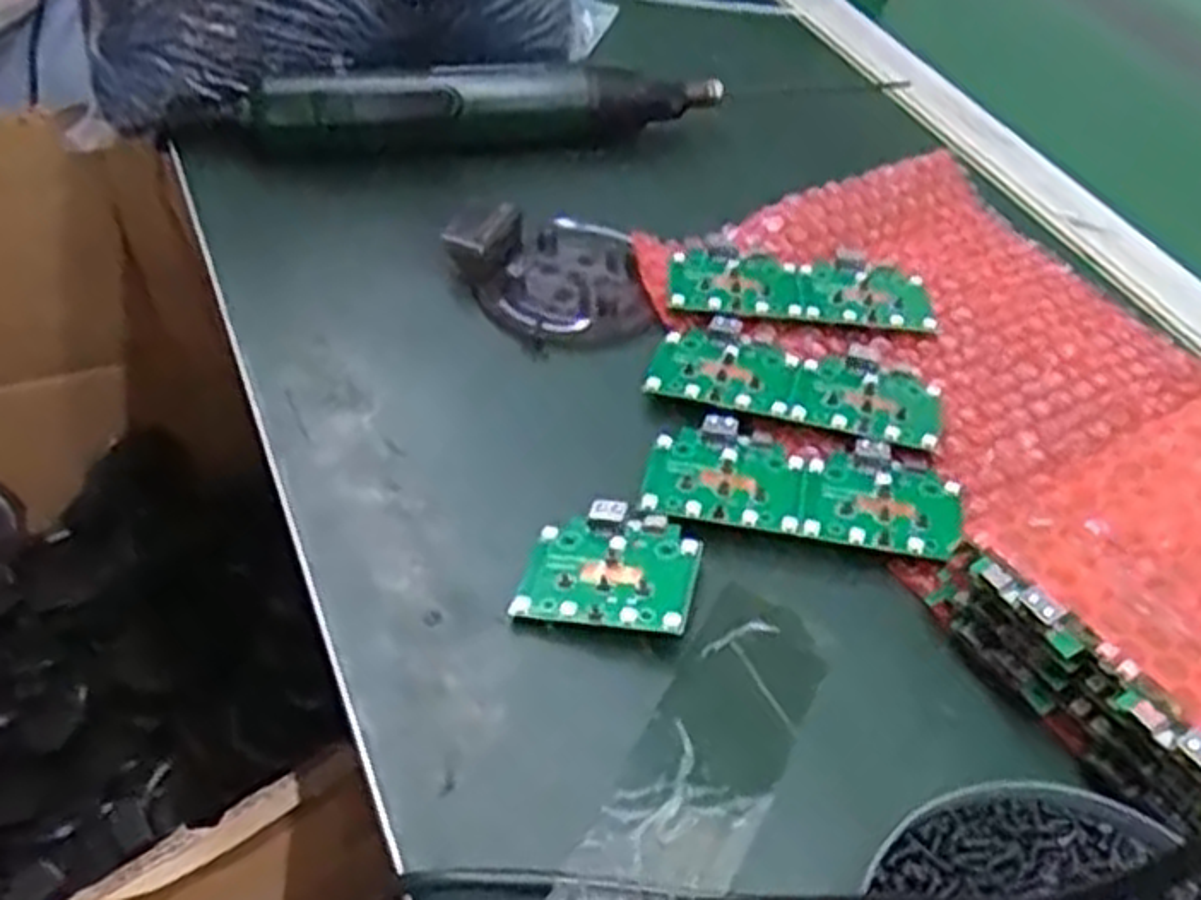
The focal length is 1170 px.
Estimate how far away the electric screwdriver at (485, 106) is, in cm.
59.9
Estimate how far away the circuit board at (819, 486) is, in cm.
44.1
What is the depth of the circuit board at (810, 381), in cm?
48.1
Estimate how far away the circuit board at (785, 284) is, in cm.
52.9
